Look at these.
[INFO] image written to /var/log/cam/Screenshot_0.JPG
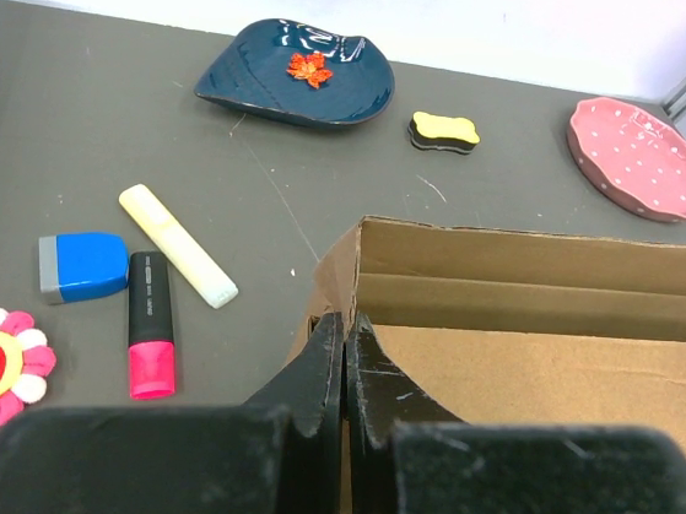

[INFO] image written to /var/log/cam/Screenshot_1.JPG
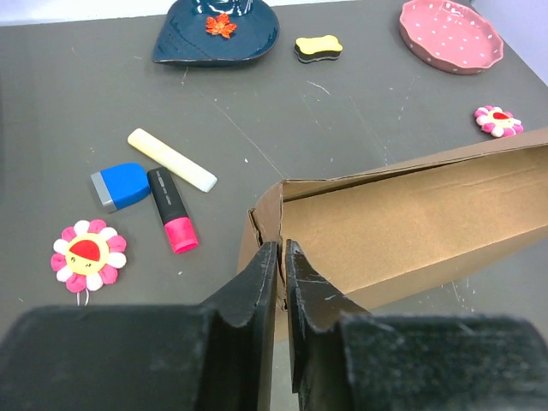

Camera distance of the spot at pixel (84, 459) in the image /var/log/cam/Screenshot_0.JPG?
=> Roughly 1.3 inches from the viewpoint.
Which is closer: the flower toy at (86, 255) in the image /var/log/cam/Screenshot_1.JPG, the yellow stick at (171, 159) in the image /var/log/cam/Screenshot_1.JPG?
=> The flower toy is in front.
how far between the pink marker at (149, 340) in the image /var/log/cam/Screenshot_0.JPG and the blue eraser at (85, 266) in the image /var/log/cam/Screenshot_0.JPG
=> Just about 2.6 inches.
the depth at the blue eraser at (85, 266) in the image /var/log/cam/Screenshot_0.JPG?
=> That's 12.4 inches.
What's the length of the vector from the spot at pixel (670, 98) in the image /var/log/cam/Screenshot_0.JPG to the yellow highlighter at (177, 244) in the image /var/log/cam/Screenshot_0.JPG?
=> ~31.0 inches
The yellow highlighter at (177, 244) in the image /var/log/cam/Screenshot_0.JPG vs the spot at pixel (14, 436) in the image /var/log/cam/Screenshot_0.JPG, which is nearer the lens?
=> The spot at pixel (14, 436) in the image /var/log/cam/Screenshot_0.JPG is closer to the camera.
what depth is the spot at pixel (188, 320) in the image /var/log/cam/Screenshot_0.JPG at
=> I'd say 13.2 inches.
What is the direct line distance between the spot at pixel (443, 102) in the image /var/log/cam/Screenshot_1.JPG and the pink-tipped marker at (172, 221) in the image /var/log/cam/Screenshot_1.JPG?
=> That's roughly 18.1 inches.
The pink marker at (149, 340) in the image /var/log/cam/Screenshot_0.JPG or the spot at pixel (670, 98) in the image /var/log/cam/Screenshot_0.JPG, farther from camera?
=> The spot at pixel (670, 98) in the image /var/log/cam/Screenshot_0.JPG, I'd say.
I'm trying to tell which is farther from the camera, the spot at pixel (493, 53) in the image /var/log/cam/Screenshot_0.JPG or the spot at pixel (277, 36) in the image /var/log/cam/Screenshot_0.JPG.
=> Farther: the spot at pixel (493, 53) in the image /var/log/cam/Screenshot_0.JPG
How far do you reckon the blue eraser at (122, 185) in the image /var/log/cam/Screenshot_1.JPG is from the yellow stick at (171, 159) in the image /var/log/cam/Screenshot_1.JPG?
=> About 2.5 inches.
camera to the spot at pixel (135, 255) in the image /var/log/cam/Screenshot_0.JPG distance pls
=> About 13.4 inches from the camera.
